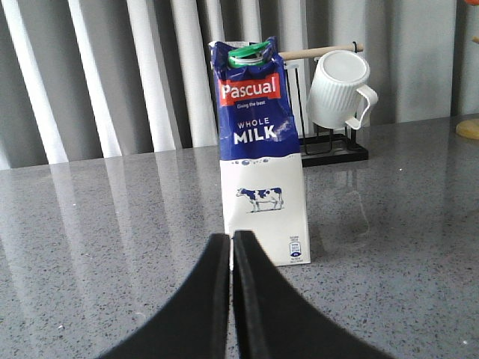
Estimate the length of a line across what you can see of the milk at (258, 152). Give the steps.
Actual span ≈ 6.6 cm
Opposite edges: (219, 156), (300, 149)
Apparent span = sqrt((300 - 219)^2 + (156 - 149)^2) = 81 px
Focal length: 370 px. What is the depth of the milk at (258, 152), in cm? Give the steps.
Distance from the camera = focal length * actual span / apparent span = 370 * 6.6 / 81 = 30.1 cm
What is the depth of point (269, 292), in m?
0.077
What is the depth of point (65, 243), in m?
0.428
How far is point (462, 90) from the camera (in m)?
0.777
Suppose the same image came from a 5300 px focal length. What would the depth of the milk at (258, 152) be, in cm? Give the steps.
Distance from the camera = focal length * actual span / apparent span = 5300 * 6.6 / 81 = 431.9 cm
